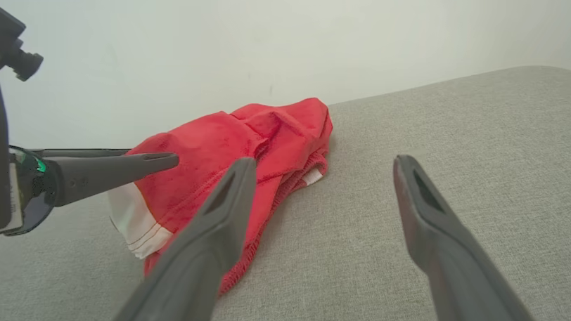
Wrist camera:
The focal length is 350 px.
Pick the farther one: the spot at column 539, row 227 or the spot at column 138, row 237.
spot at column 138, row 237
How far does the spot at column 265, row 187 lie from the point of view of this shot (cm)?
30.0
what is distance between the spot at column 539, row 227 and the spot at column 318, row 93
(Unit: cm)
52.7
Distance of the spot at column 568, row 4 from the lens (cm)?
56.6
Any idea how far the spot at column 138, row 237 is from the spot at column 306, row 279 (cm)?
13.5
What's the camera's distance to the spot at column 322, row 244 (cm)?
28.3
